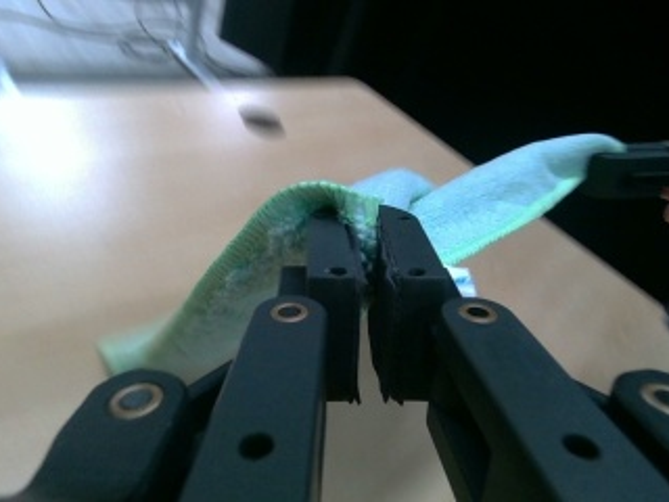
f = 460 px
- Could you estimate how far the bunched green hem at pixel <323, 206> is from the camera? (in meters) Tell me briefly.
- Around 0.116m.
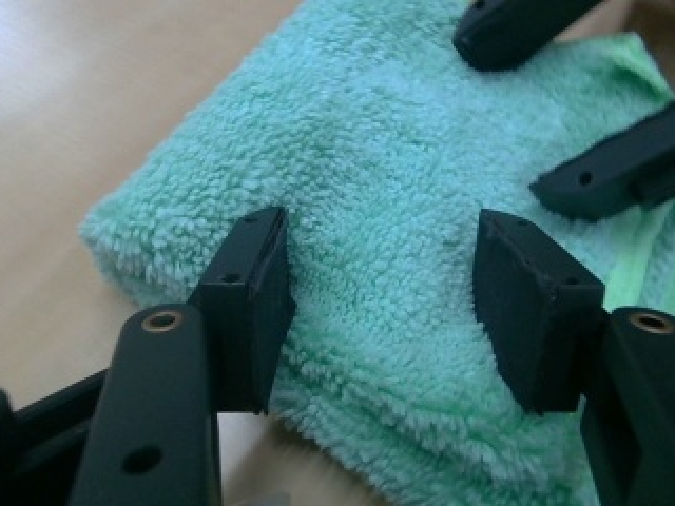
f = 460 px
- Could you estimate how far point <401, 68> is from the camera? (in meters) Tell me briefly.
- Around 0.119m.
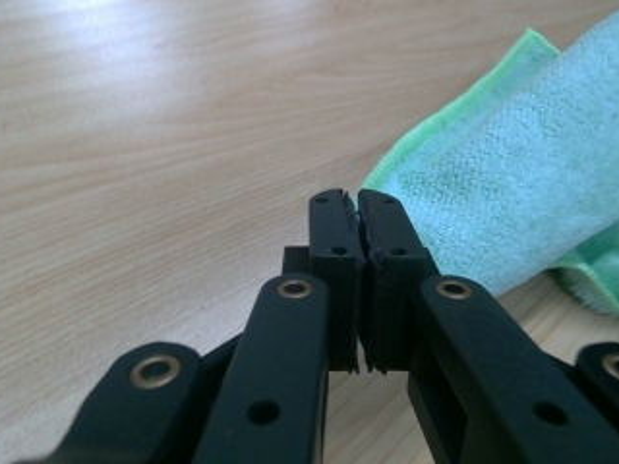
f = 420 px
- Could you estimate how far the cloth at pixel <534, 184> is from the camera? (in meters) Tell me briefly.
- Around 0.145m.
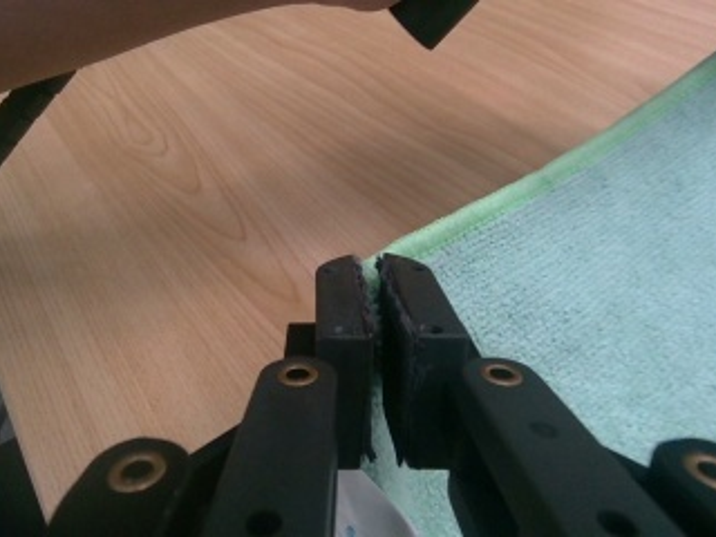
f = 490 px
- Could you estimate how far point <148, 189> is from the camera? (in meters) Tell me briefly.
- Around 0.220m.
